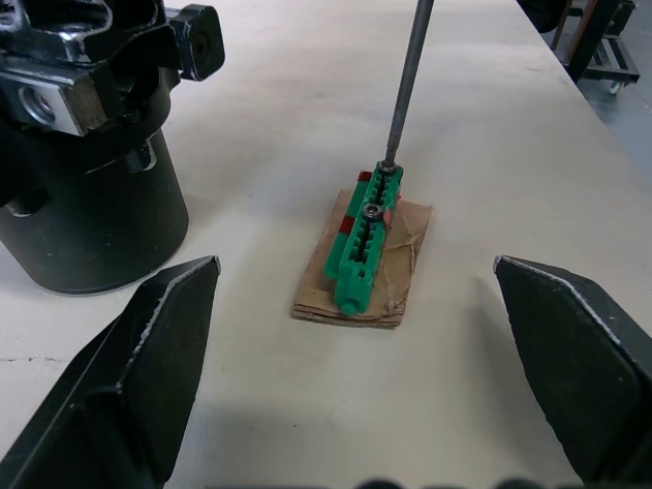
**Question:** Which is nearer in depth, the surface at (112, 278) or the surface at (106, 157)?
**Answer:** The surface at (106, 157)

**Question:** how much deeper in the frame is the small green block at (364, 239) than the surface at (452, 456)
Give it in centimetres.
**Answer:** About 2.4 cm

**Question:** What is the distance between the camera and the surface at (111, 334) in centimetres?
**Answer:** About 6.5 cm

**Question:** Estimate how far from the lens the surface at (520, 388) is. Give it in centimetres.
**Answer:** About 9.2 cm

